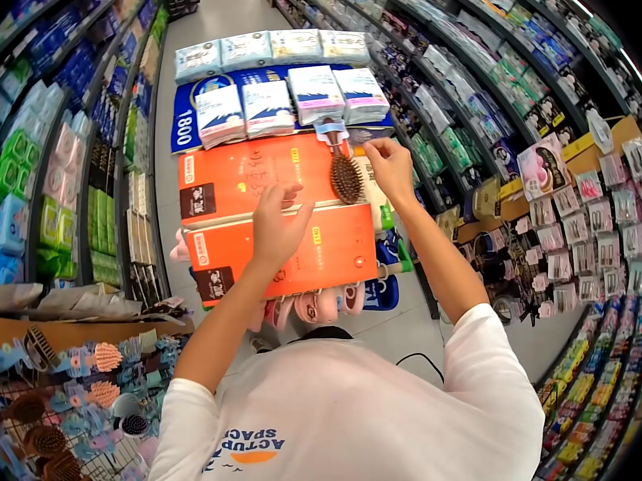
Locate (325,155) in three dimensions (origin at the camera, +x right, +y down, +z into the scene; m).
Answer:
(0.010, -0.181, 0.502)

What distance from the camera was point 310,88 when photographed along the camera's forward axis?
0.44 meters

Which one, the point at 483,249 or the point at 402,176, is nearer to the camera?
the point at 402,176

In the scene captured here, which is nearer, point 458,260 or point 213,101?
point 458,260

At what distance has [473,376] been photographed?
212mm

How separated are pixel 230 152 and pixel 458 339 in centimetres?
53.5

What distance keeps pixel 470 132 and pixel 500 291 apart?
775 millimetres

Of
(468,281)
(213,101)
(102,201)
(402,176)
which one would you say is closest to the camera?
(468,281)

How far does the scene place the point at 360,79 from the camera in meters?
0.47

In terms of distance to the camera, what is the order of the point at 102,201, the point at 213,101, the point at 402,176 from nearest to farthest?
the point at 402,176, the point at 213,101, the point at 102,201

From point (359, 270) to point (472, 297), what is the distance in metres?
0.25

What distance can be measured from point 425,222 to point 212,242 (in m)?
0.38

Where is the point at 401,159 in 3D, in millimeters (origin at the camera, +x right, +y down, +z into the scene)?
(126, -127, 357)

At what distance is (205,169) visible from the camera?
0.46m

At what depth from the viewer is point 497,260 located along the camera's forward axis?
0.89 meters

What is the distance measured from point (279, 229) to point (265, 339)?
3.976 ft

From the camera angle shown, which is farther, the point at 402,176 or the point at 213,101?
the point at 213,101

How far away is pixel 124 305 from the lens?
577mm

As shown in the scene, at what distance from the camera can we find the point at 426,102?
115.0 cm

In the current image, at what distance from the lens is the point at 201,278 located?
454mm

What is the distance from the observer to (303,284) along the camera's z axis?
48.8cm

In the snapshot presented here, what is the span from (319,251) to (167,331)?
92.3 centimetres

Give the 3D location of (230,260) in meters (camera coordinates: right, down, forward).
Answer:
(-0.175, 0.038, 0.455)
